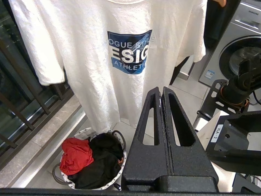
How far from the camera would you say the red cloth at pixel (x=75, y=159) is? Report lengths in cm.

97.0cm.

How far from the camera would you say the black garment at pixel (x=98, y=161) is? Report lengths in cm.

101.1cm.

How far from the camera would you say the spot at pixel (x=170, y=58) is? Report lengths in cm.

61.1cm.

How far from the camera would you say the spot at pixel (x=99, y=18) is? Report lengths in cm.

46.8cm.

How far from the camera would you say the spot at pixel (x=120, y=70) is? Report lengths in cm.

60.8cm.

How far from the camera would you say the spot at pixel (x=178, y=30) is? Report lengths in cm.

54.5cm.

